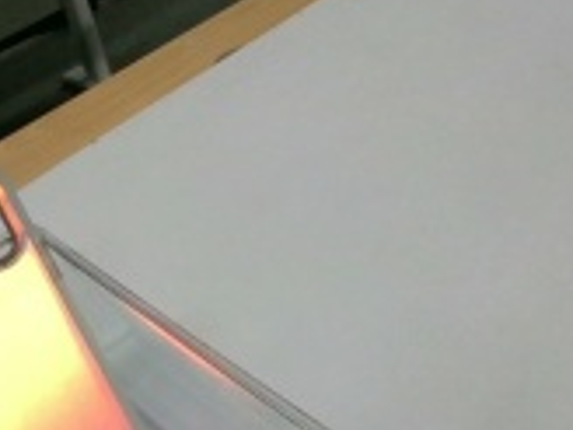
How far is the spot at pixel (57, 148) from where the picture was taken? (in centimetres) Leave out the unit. 49.4
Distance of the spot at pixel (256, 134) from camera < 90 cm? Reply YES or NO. YES
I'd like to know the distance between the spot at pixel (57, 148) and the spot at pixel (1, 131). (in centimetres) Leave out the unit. 142.3
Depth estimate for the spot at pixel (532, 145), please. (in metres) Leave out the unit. 0.387
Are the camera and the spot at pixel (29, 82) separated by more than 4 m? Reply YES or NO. NO
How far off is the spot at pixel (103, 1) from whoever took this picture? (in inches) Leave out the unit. 92.1
